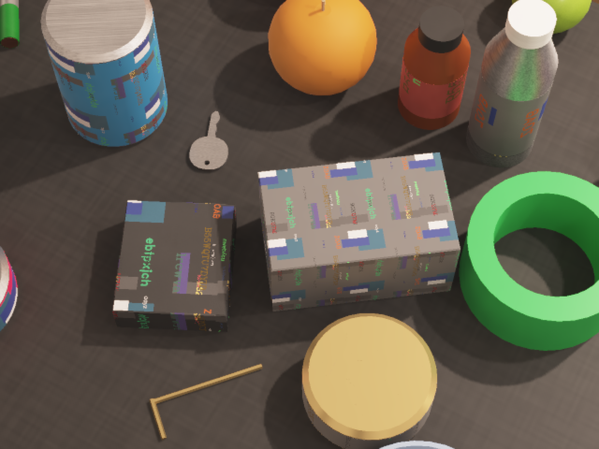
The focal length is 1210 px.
For this image, determine the depth of the point at [391, 89]. I need it in meters. Answer: 0.904
What's the depth to the point at [48, 160] in meters? Answer: 0.875
How much distance separates the camera from the box at pixel [175, 266] in meters? Answer: 0.804
